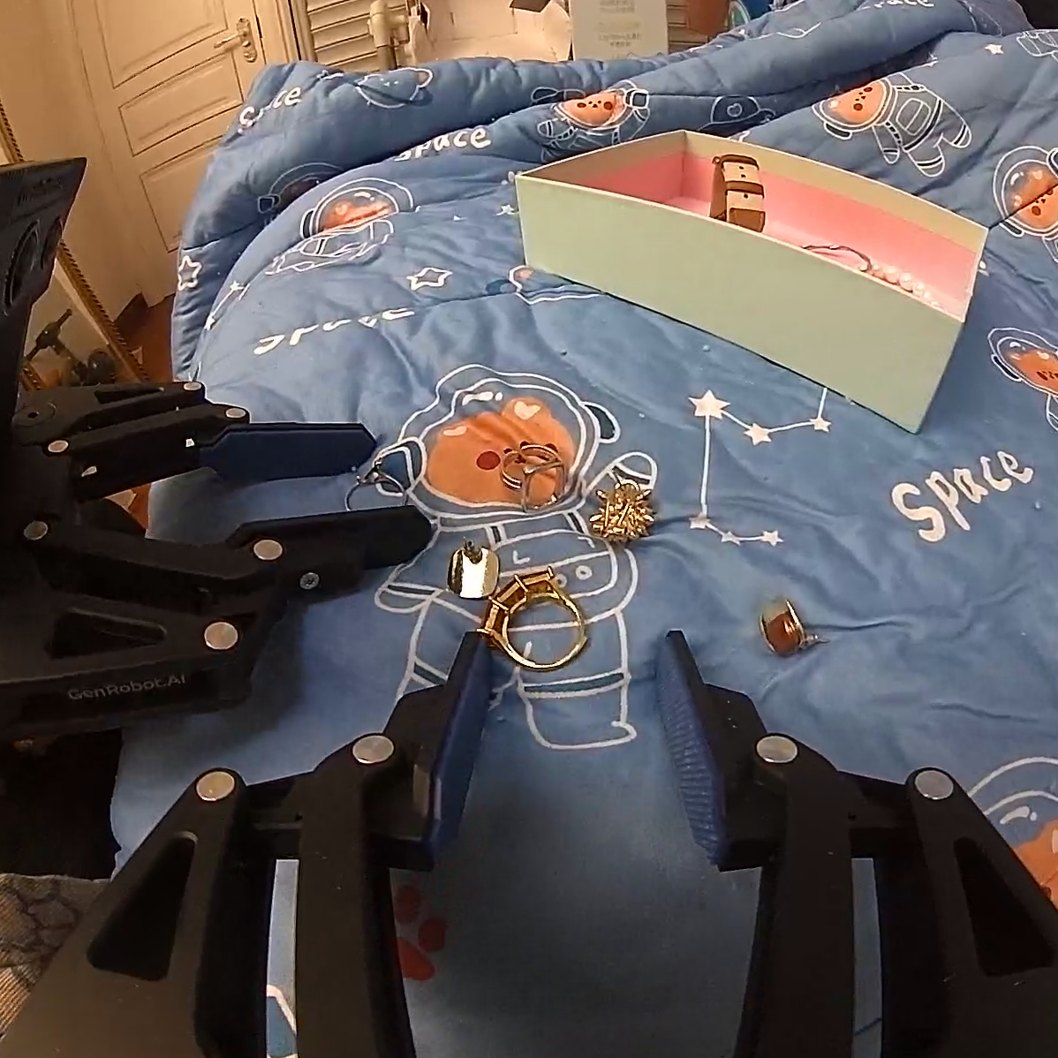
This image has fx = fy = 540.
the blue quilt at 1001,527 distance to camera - 137 millimeters
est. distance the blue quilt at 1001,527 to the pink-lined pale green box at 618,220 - 184 millimeters
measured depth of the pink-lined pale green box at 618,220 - 200 millimeters
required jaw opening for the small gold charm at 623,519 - 15 millimeters
